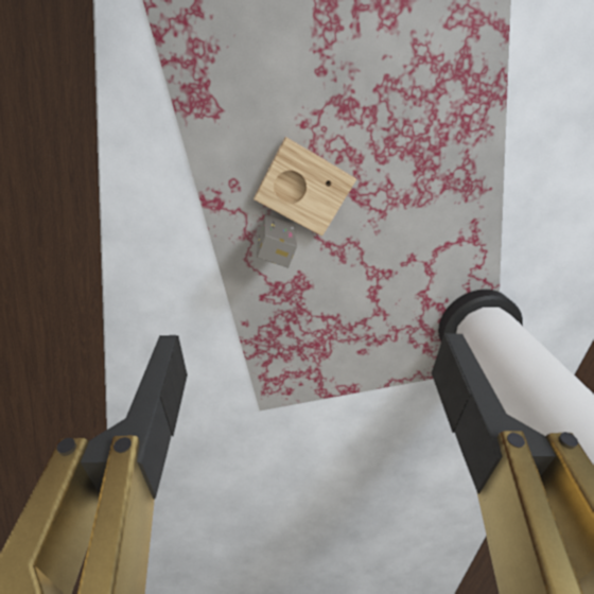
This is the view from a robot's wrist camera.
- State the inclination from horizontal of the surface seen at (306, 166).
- 0 deg
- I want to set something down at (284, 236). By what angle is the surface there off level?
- 90 deg
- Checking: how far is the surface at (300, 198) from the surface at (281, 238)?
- 6 cm
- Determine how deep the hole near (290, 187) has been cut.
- 1 cm
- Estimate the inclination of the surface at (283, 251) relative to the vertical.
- 90 deg
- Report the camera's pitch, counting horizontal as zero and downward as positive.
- 64 deg
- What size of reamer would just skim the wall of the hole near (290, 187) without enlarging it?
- 3 cm
